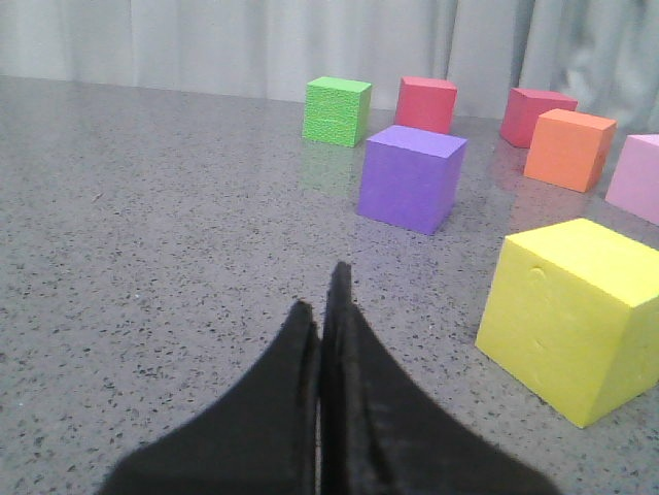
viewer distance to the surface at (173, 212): 36.0 centimeters.
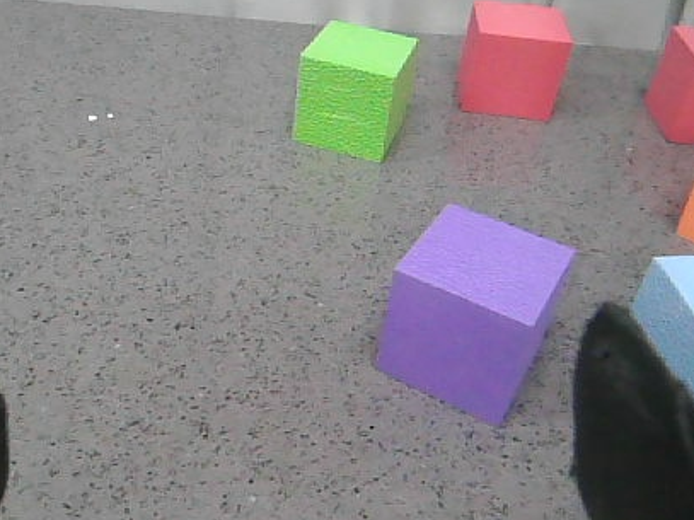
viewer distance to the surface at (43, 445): 33.2 centimeters.
